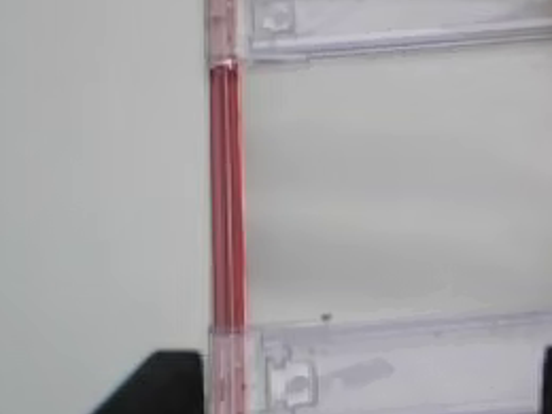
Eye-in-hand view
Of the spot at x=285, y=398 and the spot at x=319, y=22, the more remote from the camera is the spot at x=319, y=22.
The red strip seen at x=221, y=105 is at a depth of 37.0 centimeters.
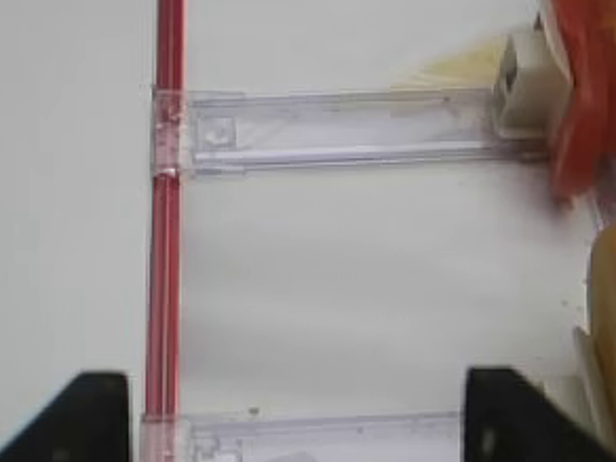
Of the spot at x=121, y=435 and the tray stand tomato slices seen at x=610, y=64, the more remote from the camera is the tray stand tomato slices seen at x=610, y=64.
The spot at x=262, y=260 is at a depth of 37.6 centimeters.
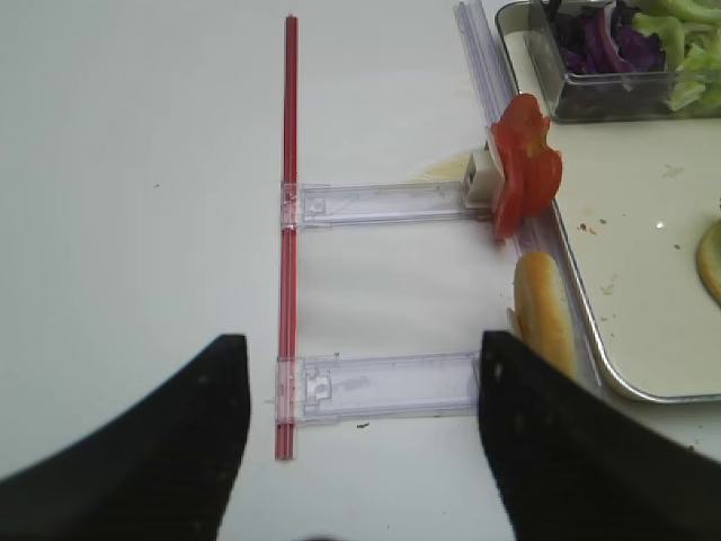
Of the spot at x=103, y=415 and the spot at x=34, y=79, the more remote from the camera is the spot at x=34, y=79.
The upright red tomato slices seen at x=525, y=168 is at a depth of 36.9 centimeters.
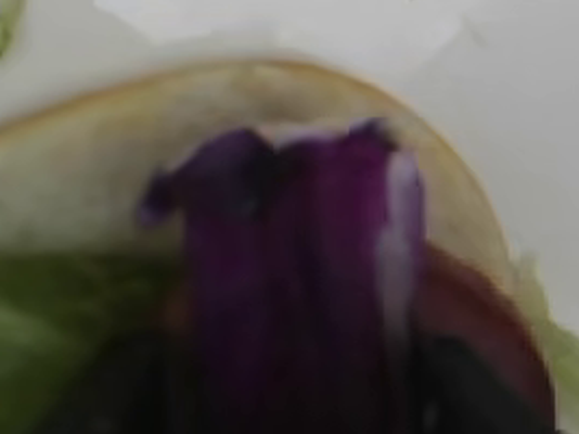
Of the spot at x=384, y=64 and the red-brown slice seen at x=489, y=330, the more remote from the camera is the spot at x=384, y=64.
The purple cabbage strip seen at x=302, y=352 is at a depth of 10.8 centimeters.
